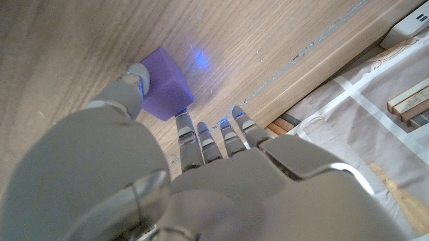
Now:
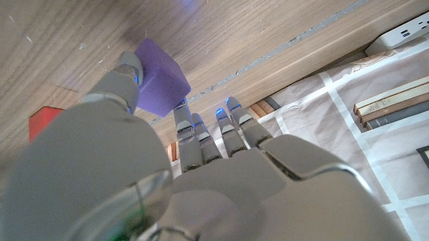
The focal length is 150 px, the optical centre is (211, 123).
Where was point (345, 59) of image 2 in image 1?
[359, 59]
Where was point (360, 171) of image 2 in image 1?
[423, 179]
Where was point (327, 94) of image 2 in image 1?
[350, 98]
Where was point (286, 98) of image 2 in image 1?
[304, 111]
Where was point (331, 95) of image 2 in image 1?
[355, 98]
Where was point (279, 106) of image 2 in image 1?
[299, 120]
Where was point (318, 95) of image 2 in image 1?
[340, 101]
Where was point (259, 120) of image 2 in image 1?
hidden
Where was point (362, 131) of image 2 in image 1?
[407, 131]
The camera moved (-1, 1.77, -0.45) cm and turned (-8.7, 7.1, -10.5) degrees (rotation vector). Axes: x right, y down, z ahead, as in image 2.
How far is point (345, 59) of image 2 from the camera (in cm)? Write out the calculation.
Same point in image 1: (359, 59)
Lens distortion: small, but non-square pixels can throw off triangulation
Depth ≈ 42.6 cm
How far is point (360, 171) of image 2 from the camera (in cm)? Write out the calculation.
Same point in image 1: (423, 179)
Lens distortion: small, but non-square pixels can throw off triangulation
Depth ≈ 39.6 cm
